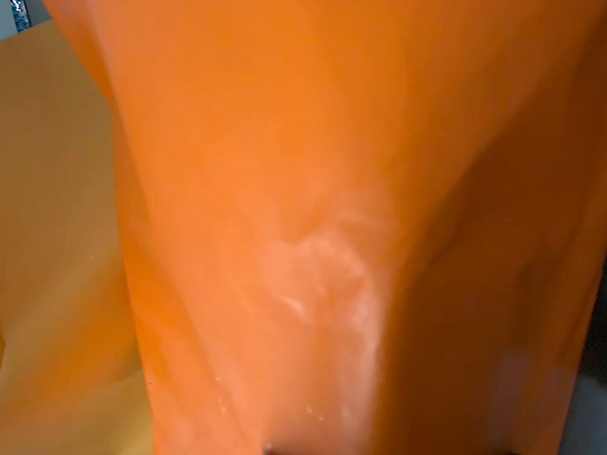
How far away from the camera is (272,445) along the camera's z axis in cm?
8.3

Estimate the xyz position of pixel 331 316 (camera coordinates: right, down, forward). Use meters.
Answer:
(0.005, 0.013, 0.064)

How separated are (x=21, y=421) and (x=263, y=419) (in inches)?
7.16

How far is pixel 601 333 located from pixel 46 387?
23.4 cm

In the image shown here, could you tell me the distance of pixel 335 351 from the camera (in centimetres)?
6.5

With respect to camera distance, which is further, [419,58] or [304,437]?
[304,437]

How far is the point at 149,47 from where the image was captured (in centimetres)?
7.7

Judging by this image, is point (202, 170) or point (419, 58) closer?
point (419, 58)

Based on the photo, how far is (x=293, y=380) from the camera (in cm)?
7.4

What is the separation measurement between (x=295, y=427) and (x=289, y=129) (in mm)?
52

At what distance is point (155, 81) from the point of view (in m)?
0.078

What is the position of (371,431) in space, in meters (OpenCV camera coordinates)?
(0.012, 0.032, 0.064)

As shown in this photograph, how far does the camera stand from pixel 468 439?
0.233 ft

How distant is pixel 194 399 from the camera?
12.1 cm

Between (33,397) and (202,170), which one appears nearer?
(202,170)

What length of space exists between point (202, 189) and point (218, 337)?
33mm

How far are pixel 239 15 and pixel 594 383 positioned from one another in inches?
4.52

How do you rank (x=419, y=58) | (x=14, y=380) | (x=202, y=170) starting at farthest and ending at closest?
1. (x=14, y=380)
2. (x=202, y=170)
3. (x=419, y=58)

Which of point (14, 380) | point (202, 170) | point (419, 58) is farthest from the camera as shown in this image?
point (14, 380)

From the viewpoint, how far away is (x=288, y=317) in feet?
0.231

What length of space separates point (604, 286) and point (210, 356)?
3.90 inches

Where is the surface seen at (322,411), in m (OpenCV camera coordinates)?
(0.004, 0.031, 0.071)

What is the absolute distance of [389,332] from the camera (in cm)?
6.0
